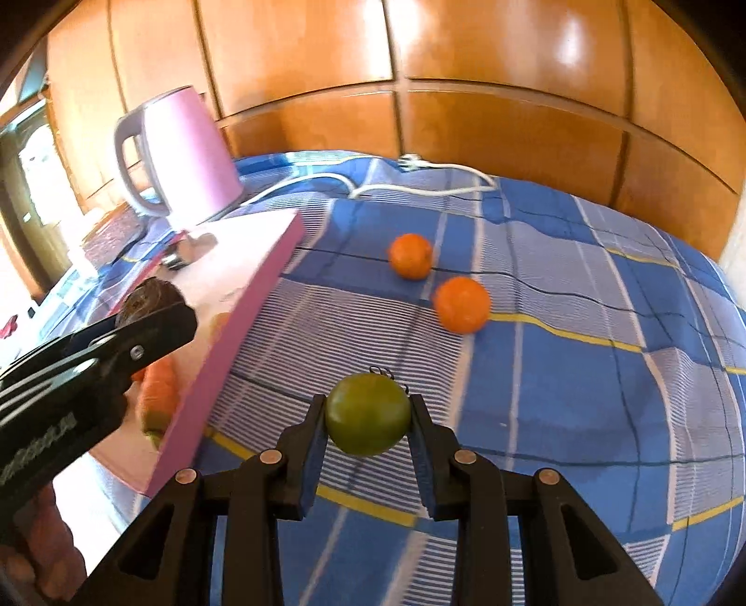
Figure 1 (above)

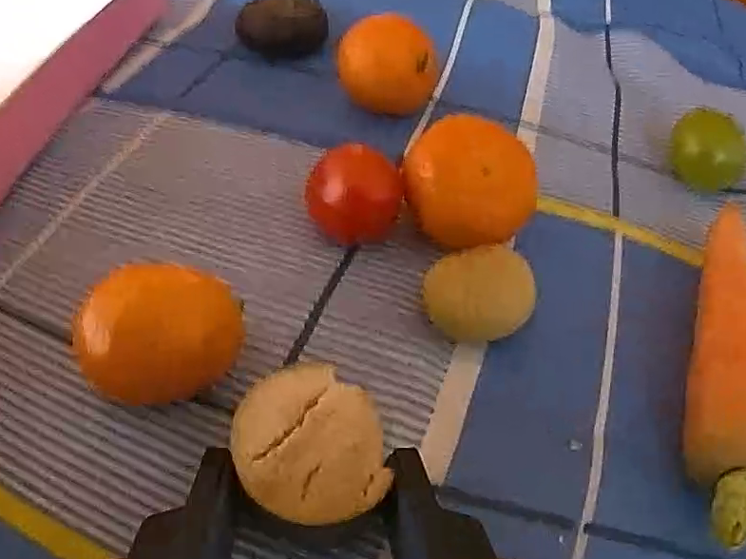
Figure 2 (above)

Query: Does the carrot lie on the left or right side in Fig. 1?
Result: Left
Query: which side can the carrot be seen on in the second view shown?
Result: Right
